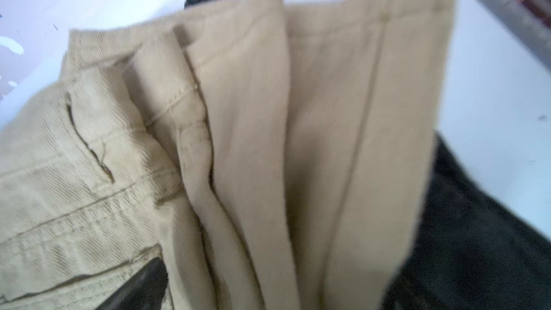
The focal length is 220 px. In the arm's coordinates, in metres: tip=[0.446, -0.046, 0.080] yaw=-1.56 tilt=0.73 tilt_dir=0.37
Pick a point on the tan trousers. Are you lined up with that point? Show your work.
Tan trousers: pixel (212, 103)
Going straight down, the gripper lands at: (297, 238)
Gap right in the picture ≈ -0.029 m
Gap up in the picture ≈ 0.072 m
Picture right, in the arm's axes = (cos(yaw), sin(yaw)) = (cos(-1.56), sin(-1.56)) = (0.011, -1.000)
Picture up, in the arm's axes = (-sin(yaw), cos(yaw)) = (1.000, 0.011)
Move = gap right × picture right + gap up × picture up = -0.029 × (0.011, -1.000) + 0.072 × (1.000, 0.011) = (0.072, 0.030) m
Target = tip + move = (0.446, -0.046) + (0.072, 0.030) = (0.518, -0.016) m
Length of the move = √(0.072² + 0.030²) = 0.078 m
Lined up (within 0.02 m)? 0.078 ≥ 0.02, so no
